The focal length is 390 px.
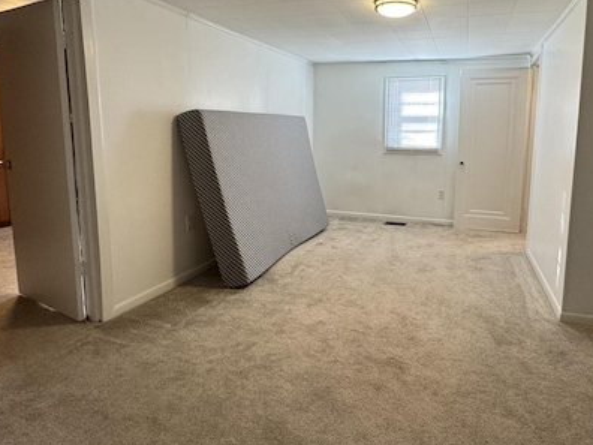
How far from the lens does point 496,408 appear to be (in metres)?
1.84

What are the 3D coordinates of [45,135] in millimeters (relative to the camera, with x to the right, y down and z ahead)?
(-1604, -596, 2747)

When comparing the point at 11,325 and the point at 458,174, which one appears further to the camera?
the point at 458,174

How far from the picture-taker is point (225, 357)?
2415 millimetres

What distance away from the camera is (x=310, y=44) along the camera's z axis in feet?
13.4

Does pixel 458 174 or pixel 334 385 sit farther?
pixel 458 174

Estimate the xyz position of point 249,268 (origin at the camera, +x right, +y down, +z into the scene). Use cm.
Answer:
(-35, 36, 338)

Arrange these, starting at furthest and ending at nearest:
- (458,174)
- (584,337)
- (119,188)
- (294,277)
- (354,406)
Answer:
(458,174)
(294,277)
(119,188)
(584,337)
(354,406)

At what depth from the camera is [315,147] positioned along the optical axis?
561cm

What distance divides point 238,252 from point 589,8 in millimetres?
3028

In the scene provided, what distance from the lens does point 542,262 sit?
10.3 ft

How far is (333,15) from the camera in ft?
9.79

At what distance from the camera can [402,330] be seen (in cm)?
258

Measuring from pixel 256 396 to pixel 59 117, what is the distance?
208cm

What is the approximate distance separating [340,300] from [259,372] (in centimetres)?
98

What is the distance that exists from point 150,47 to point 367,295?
8.19 feet

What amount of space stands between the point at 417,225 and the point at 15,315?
13.5 ft

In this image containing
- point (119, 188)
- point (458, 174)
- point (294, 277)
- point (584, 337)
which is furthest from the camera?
point (458, 174)

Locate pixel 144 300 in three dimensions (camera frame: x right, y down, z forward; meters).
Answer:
(-1.09, 0.55, 3.19)

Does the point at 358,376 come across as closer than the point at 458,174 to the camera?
Yes

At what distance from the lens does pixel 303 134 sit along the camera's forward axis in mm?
4907

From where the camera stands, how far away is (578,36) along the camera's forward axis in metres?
2.22

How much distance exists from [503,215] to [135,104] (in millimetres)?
4236
